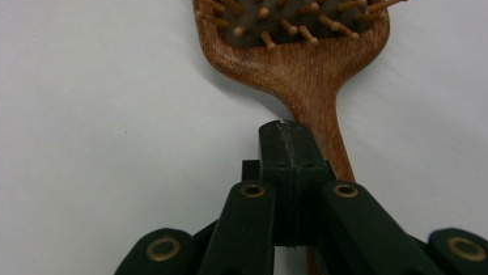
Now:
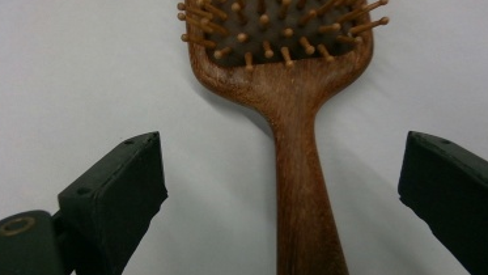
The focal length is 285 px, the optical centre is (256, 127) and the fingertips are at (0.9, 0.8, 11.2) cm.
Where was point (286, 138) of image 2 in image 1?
[309, 121]
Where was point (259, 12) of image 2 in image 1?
out of view
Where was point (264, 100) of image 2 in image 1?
[284, 82]
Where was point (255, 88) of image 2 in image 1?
[274, 70]
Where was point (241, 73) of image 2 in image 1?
[257, 55]
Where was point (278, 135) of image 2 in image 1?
[300, 118]
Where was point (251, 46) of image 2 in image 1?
[267, 25]
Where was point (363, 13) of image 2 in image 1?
out of view
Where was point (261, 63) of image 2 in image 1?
[278, 43]
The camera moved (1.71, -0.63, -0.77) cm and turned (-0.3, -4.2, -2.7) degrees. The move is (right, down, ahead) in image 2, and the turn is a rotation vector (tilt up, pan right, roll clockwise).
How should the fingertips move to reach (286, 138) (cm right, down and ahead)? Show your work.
Match in image 1: (309, 121)
Lens distortion: small
Corrected for the turn = (309, 121) rotated by (0.3, 4.2, 2.7) degrees = (331, 122)
Shift in x = 331 − 286 = 45 px
Pixels from centre = 331 − 256 = 75 px
Depth = (focal length × move right − pixels from centre × move ahead) ÷ shift = (285 × 1.71 − 75 × (-0.77)) ÷ 45 = (487.35 − (-57.75)) ÷ 45 = 545.1 ÷ 45 = 12.1 cm
Right of the camera = (x − centre x) × depth ÷ focal length = (286 − 256) × 12.1 ÷ 285 = 1.3 cm
Down from the camera = (y − centre y) × depth ÷ focal length = (138 − 127) × 12.1 ÷ 285 = 0.5 cm
Offset = (right, down, depth) − fingertips = (1.3, 0.5, 12.1) − (0.9, 0.8, 11.2) = (0.4, -0.3, 0.9) cm
Between the fingers? maybe
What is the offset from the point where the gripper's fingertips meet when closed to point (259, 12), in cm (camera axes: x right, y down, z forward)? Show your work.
Match in image 1: out of view, so can't triangulate
Depth ≈ 10.6 cm
Right of the camera = (x − centre x) × depth ÷ focal length = (259 − 256) × 10.6 ÷ 285 = 0.1 cm
Down from the camera = (y − centre y) × depth ÷ focal length = (12 − 127) × 10.6 ÷ 285 = -4.3 cm
Offset = (right, down, depth) − fingertips = (0.1, -4.3, 10.6) − (0.9, 0.8, 11.2) = (-0.8, -5.1, -0.6) cm
Between the fingers? no
